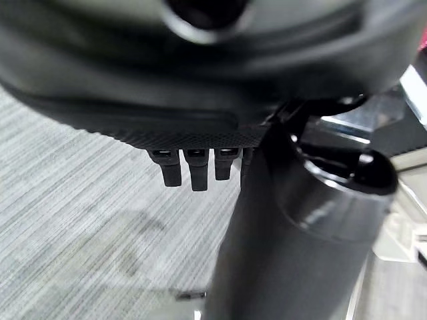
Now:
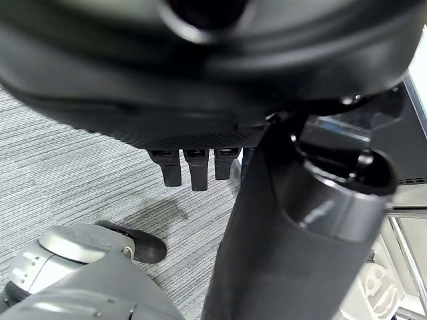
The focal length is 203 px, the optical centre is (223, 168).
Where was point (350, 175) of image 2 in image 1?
on the gripper
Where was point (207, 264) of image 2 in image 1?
hidden
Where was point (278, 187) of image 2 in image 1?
on the gripper
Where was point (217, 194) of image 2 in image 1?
hidden
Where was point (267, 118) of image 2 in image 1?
on the gripper
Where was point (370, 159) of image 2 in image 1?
on the gripper
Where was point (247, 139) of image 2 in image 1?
on the gripper
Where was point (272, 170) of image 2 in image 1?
on the gripper
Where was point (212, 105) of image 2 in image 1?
on the gripper
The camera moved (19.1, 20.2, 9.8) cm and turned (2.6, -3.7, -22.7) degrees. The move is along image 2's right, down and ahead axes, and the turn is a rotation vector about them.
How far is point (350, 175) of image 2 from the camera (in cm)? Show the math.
Same point in image 1: it moves with the camera, so can't triangulate
Estimated depth ≈ 7.1 cm
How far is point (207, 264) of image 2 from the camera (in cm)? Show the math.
Same point in image 1: hidden, so can't triangulate
Estimated depth ≈ 64.4 cm
